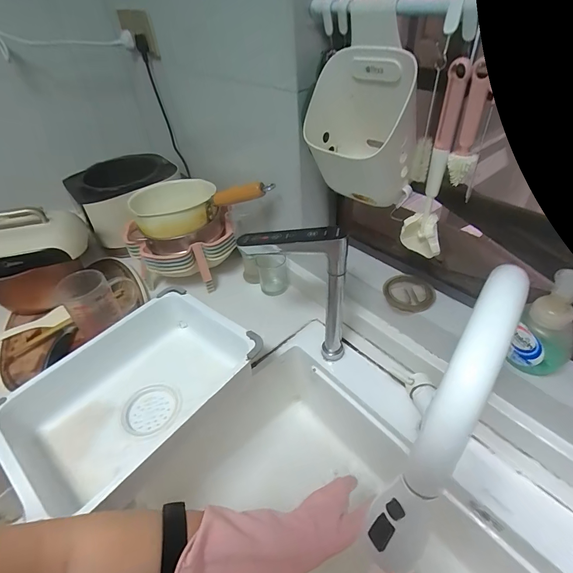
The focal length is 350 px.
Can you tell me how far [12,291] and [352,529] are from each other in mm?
737

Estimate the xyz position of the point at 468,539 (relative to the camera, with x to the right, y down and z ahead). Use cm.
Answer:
(31.7, 44.1, 60.5)

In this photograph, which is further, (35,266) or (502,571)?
(35,266)

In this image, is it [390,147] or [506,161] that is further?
[506,161]

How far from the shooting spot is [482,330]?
0.216 metres

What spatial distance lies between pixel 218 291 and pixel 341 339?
331 millimetres

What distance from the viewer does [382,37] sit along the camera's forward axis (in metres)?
0.481

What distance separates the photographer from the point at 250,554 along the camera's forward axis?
12.69 inches

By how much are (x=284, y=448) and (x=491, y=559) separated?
15.74 inches

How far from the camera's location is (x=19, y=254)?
65.7cm

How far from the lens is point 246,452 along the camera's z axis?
76.0 cm

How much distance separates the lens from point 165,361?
702 mm

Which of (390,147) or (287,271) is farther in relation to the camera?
(287,271)

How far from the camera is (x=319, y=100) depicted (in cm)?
50.5

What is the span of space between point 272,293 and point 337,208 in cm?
24.7

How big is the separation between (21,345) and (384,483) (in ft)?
2.527

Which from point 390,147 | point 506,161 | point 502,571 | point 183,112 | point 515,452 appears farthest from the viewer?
point 506,161

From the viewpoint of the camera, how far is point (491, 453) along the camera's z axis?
50.5 cm

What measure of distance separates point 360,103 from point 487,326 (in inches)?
17.29

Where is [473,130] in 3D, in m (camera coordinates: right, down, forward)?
(0.218, -0.182, 0.405)

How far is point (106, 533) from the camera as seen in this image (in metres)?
0.288

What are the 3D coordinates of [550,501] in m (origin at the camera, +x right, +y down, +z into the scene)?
(0.351, 0.285, 0.461)

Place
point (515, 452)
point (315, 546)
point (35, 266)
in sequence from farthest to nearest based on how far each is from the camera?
point (35, 266) > point (515, 452) > point (315, 546)
